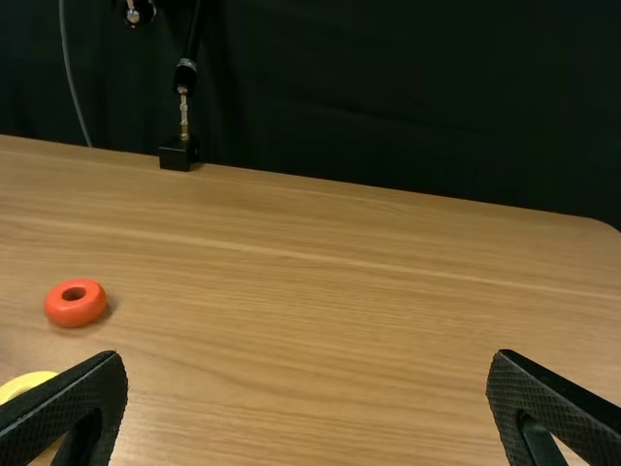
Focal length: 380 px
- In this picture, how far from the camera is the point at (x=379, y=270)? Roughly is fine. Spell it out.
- sixteen inches
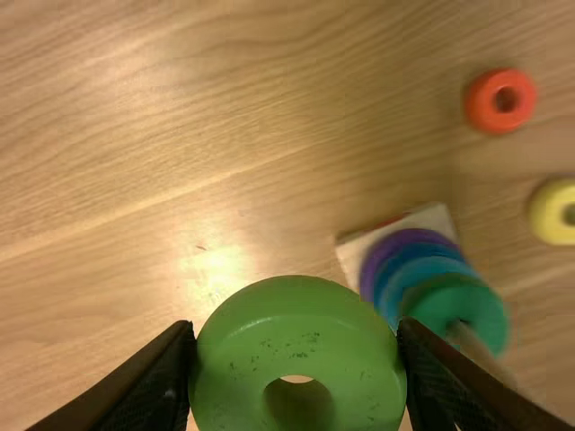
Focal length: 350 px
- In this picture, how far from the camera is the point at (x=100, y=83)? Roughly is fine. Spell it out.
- ten inches
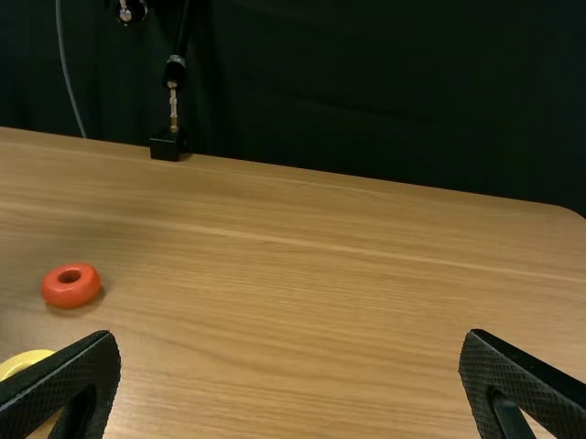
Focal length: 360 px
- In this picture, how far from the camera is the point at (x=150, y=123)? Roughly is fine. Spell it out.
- twenty-seven inches
